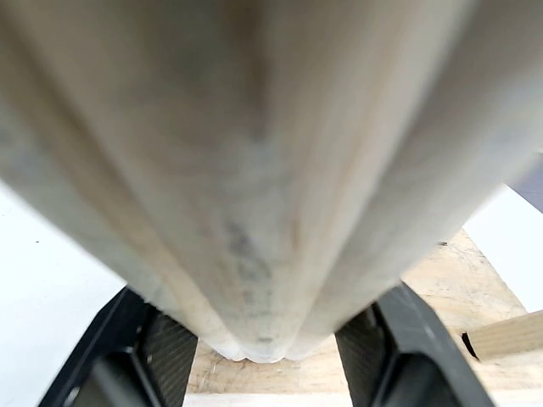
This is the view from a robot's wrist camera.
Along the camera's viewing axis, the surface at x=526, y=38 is 29 mm out.
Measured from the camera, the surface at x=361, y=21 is 28 mm away.
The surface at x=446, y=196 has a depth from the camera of 41 mm.
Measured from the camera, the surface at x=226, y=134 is 35 mm away.
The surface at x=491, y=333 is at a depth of 140 mm.
